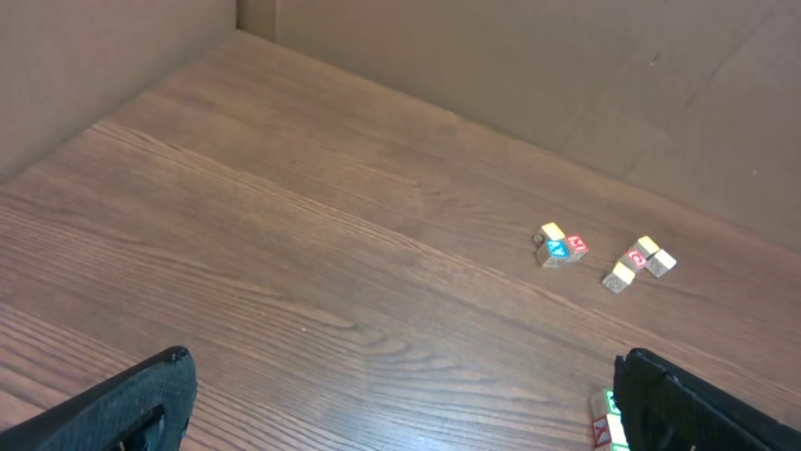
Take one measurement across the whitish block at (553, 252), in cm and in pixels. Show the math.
Physical size ≈ 4.8 cm
Opposite edges: (539, 261), (566, 245)
Apparent size = √((566 - 539)² + (261 - 245)²) = 31 px
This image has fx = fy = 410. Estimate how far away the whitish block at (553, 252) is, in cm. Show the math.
Distance = focal length × physical size / apparent size = 410 × 4.8 / 31 = 63.5 cm
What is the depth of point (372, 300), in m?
0.513
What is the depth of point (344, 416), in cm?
41.7
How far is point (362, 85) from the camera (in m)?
0.827
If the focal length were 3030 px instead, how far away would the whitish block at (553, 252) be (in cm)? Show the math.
Distance = focal length × physical size / apparent size = 3030 × 4.8 / 31 = 469.2 cm
